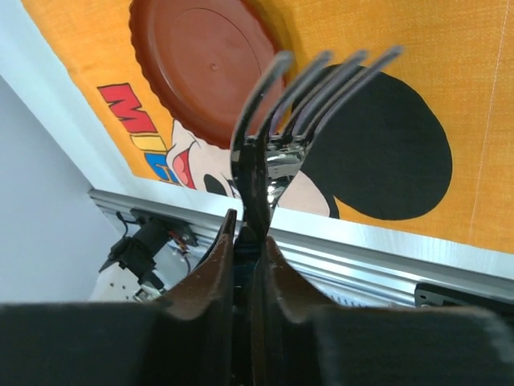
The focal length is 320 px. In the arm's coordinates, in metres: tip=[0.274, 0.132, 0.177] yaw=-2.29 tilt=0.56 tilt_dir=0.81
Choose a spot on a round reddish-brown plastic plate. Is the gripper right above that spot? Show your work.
Round reddish-brown plastic plate: pixel (204, 51)
Going straight down, the gripper lands at: (249, 238)
Offset right in the picture ≈ -0.151 m
Offset up in the picture ≈ -0.007 m (measured in the arm's xy plane; from this camera angle, the point appears above the landing spot)
Picture right, in the arm's axes = (cos(yaw), sin(yaw)) = (cos(-2.29), sin(-2.29)) = (-0.659, -0.752)
Picture up, in the arm's axes = (-sin(yaw), cos(yaw)) = (0.752, -0.659)
Move = offset right · picture right + offset up · picture up = -0.151 · (-0.659, -0.752) + (-0.007) · (0.752, -0.659) = (0.094, 0.118) m
Goal = tip + move = (0.274, 0.132) + (0.094, 0.118) = (0.368, 0.250) m
Distance to move = √(0.094² + 0.118²) = 0.151 m
Lined up (within 0.02 m)? 0.151 ≥ 0.02, so no
